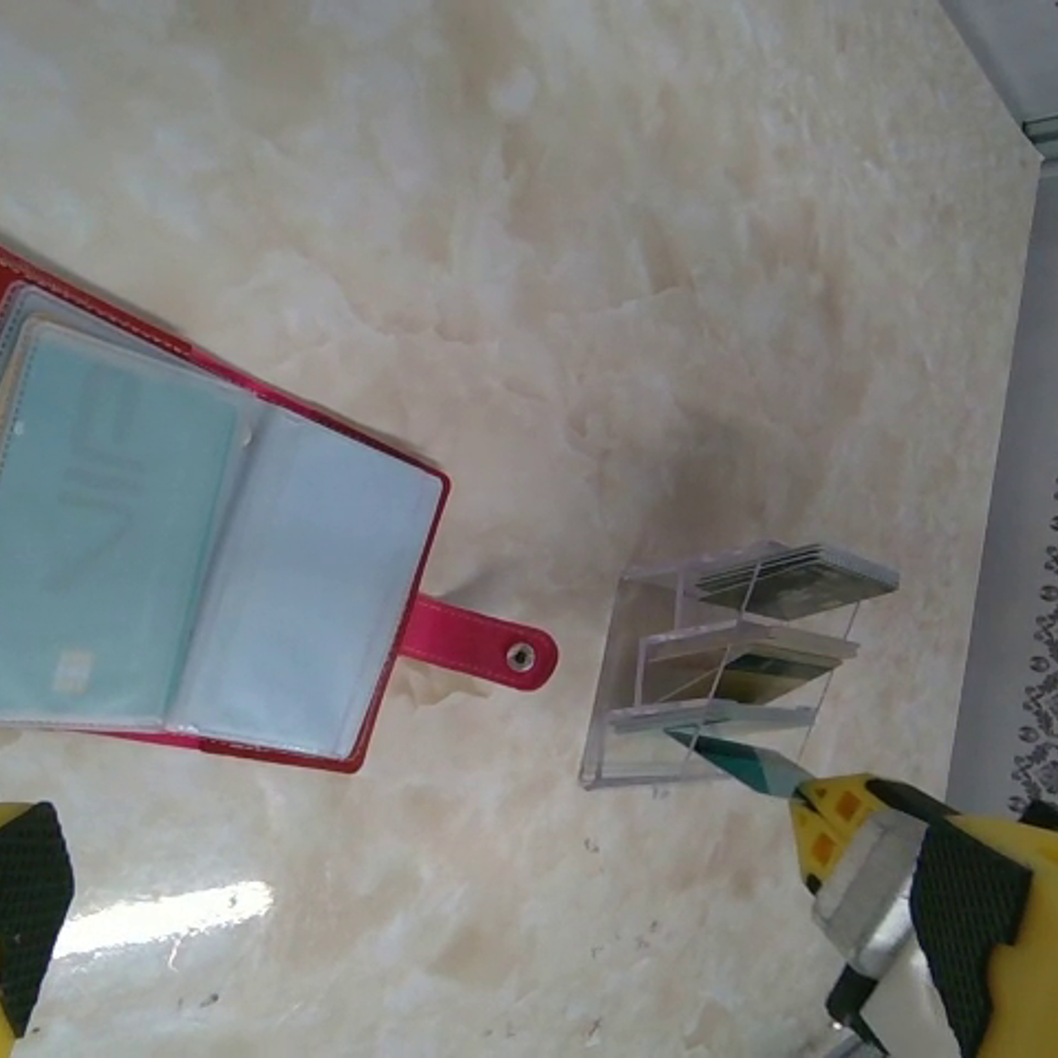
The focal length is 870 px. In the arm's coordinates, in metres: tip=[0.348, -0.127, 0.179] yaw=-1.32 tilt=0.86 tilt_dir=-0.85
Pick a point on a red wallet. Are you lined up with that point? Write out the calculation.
Red wallet: pixel (466, 640)
Spot straight below the gripper: (15, 632)
Gap right in the picture ≈ 0.142 m
Gap up in the picture ≈ -0.024 m
Picture right, in the arm's axes = (cos(yaw), sin(yaw)) = (cos(-1.32), sin(-1.32)) = (0.248, -0.969)
Picture up, in the arm's axes = (-sin(yaw), cos(yaw)) = (0.969, 0.248)
Move = gap right × picture right + gap up × picture up = 0.142 × (0.248, -0.969) + (-0.024) × (0.969, 0.248) = (0.012, -0.144) m
Goal = tip + move = (0.348, -0.127) + (0.012, -0.144) = (0.360, -0.271) m
Distance to move = √(0.012² + (-0.144)²) = 0.144 m
Lined up (within 0.02 m)? 0.144 ≥ 0.02, so no
